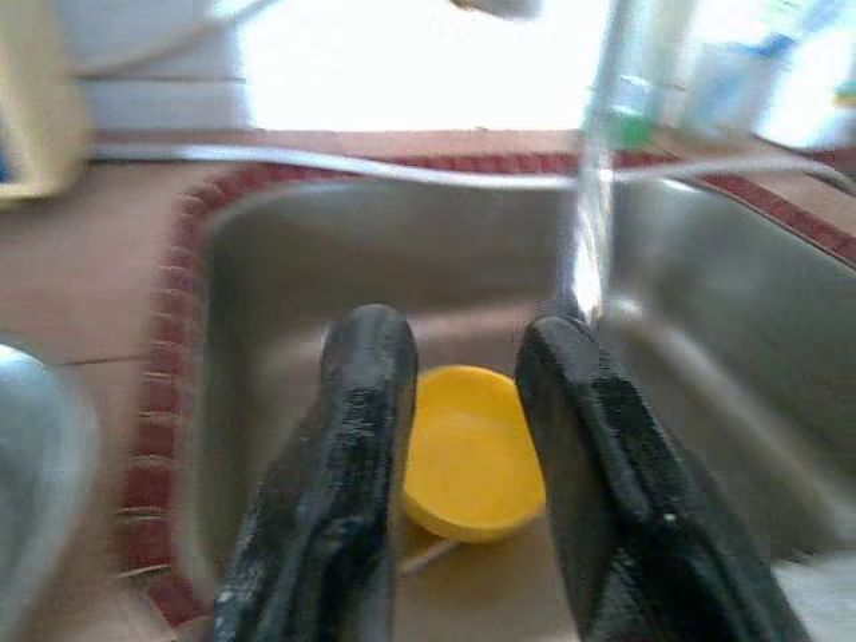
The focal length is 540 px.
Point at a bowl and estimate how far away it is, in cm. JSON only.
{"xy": [470, 450], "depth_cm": 32.2}
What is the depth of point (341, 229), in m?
0.394
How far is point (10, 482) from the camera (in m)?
0.160
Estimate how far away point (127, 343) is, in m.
0.219
